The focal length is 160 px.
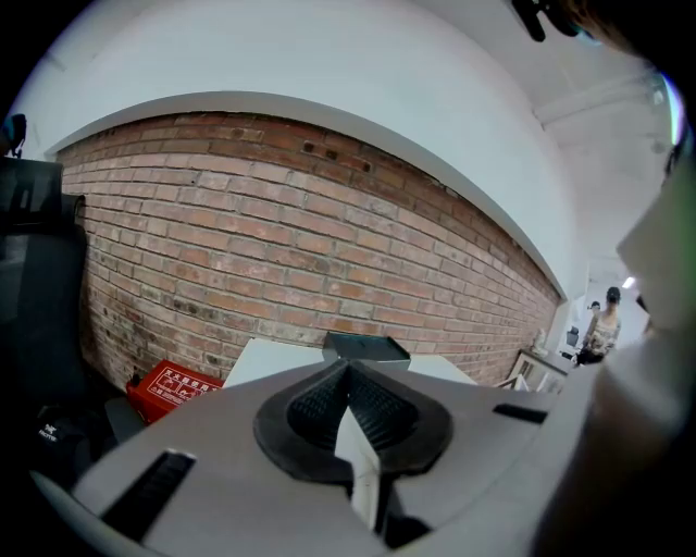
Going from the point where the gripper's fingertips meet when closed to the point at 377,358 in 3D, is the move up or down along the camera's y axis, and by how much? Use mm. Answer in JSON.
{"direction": "down", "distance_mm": 174}

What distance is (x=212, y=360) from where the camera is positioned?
0.456 metres

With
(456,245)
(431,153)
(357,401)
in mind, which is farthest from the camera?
(456,245)

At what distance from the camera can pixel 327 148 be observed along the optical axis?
44.3cm

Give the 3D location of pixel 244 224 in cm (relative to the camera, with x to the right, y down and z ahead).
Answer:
(-30.6, -16.0, 42.7)

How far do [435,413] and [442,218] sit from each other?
68.9 cm

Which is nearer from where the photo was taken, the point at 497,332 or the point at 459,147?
the point at 459,147

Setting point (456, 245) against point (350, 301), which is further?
point (456, 245)

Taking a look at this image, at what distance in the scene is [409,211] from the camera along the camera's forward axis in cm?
53.7

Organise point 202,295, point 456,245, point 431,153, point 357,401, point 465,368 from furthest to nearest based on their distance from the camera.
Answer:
point 465,368
point 456,245
point 202,295
point 431,153
point 357,401

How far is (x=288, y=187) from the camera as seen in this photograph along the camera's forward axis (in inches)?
17.33

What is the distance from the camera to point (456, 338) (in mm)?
692

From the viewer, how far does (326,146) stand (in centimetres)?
44.1

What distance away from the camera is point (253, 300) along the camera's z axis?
0.467m

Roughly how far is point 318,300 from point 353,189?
0.372 m

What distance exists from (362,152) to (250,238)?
1.490 feet

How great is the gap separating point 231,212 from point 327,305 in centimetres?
41.7

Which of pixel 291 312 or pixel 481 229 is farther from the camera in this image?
pixel 481 229

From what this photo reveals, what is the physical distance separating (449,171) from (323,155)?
1.335 feet

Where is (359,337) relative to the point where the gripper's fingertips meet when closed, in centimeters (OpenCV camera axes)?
(3.2, 14.9, 42.7)

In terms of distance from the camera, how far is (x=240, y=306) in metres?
0.459

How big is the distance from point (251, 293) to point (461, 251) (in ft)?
2.684

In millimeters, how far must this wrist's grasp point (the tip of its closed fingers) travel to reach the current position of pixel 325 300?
416

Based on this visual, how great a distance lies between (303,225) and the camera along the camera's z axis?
468 millimetres

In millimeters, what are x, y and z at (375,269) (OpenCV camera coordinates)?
(94, -31, 540)

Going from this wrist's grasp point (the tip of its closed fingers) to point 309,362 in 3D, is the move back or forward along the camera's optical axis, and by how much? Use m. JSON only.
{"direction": "forward", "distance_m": 0.345}

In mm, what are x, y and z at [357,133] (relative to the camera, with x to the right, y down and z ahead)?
(28, -425, 387)
